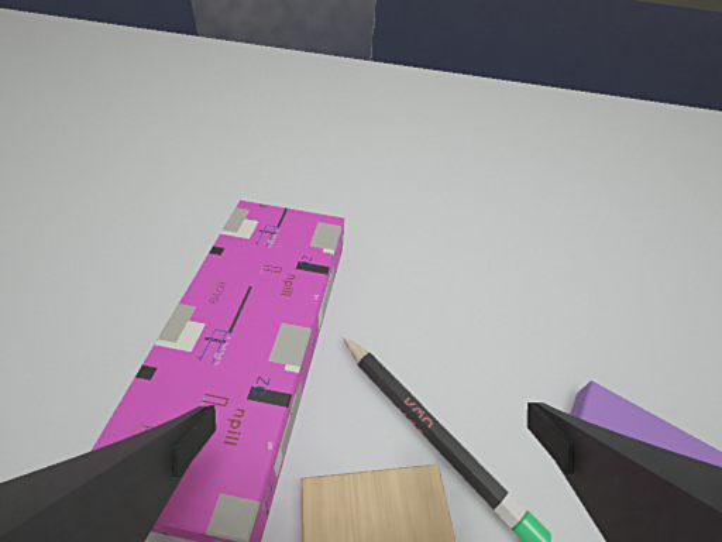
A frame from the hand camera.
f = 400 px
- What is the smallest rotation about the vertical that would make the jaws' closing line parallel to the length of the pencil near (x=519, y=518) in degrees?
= 48
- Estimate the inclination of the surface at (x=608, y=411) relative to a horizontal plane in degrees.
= 0
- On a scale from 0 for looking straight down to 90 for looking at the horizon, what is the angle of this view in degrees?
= 42
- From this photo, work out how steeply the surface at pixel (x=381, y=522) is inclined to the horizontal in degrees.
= 0
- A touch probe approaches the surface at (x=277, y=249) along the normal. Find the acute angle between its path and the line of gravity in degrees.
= 0
